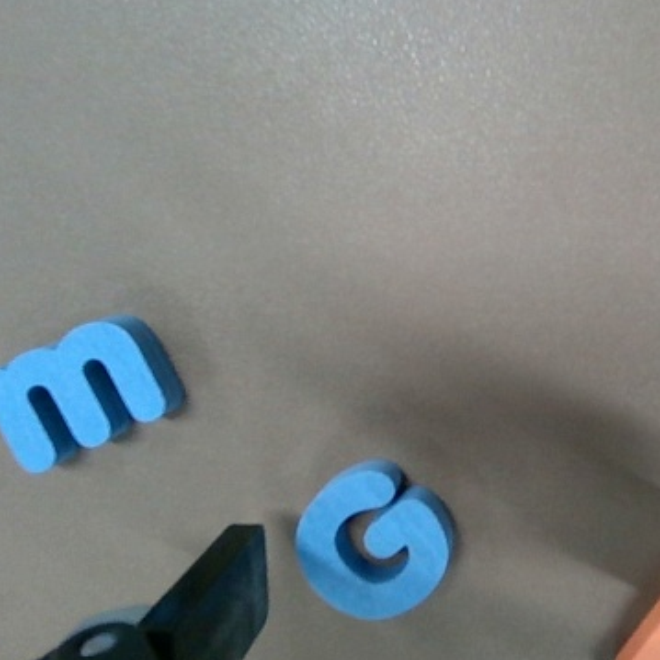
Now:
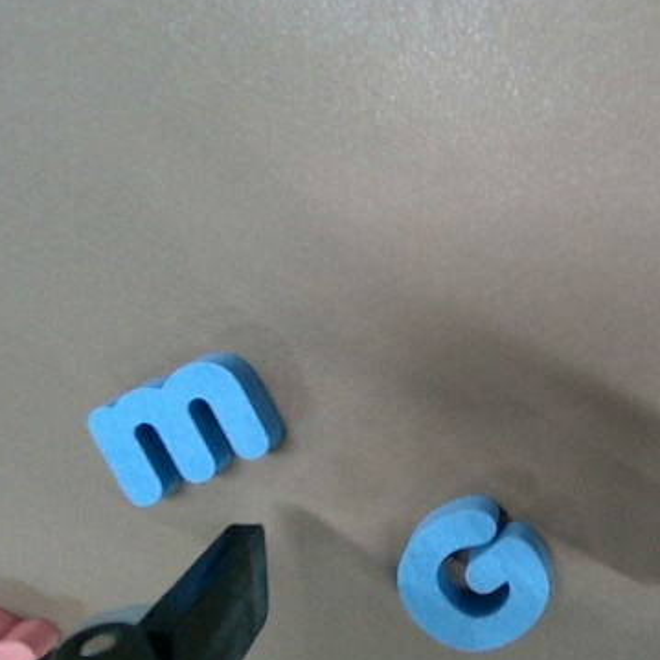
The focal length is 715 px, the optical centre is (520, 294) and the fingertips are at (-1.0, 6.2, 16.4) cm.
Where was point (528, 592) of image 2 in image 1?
[427, 557]
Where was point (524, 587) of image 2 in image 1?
[424, 551]
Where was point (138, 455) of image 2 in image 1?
[31, 419]
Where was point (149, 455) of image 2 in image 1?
[43, 419]
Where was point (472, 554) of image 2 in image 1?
[371, 517]
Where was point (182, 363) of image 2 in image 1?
[79, 323]
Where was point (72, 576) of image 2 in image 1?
out of view
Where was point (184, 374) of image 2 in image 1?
[79, 334]
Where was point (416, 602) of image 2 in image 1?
[313, 566]
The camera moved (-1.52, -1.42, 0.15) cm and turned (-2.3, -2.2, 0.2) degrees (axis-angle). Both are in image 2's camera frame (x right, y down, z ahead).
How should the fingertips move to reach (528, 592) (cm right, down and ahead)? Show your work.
In image 1: (427, 557)
Lens distortion: small
Without the rotation = (427, 557) rotated by (2.3, 2.2, -0.2) degrees = (457, 524)
Shift in x = 457 - 528 = -71 px
Pixels from centre = 457 - 520 = -63 px
Depth = (focal length * move right - pixels from centre * move ahead) / shift = (715 * (-1.52) - (-63) * 0.15) / (-71) = (-1086.8 - (-9.45)) / (-71) = -1077.35 / (-71) = 15.2 cm
Right of the camera = (x - centre x) * depth / focal length = (528 - 520) * 15.2 / 715 = 0.2 cm
Down from the camera = (y - centre y) * depth / focal length = (592 - 294) * 15.2 / 715 = 6.3 cm
Offset = (right, down, depth) - fingertips = (0.2, 6.3, 15.2) - (-1.0, 6.2, 16.4) = (1.2, 0.1, -1.2) cm
Between the fingers? yes
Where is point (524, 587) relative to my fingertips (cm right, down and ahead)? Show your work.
In image 1: (424, 551)
Lens distortion: small
Without the rotation = (424, 551) rotated by (2.3, 2.2, -0.2) degrees = (454, 518)
Shift in x = 454 - 524 = -70 px
Pixels from centre = 454 - 520 = -66 px
Depth = (focal length * move right - pixels from centre * move ahead) / shift = (715 * (-1.52) - (-66) * 0.15) / (-70) = (-1086.8 - (-9.9)) / (-70) = -1076.9 / (-70) = 15.4 cm
Right of the camera = (x - centre x) * depth / focal length = (524 - 520) * 15.4 / 715 = 0.1 cm
Down from the camera = (y - centre y) * depth / focal length = (587 - 294) * 15.4 / 715 = 6.3 cm
Offset = (right, down, depth) - fingertips = (0.1, 6.3, 15.4) - (-1.0, 6.2, 16.4) = (1.1, 0.1, -1.0) cm
Between the fingers? yes
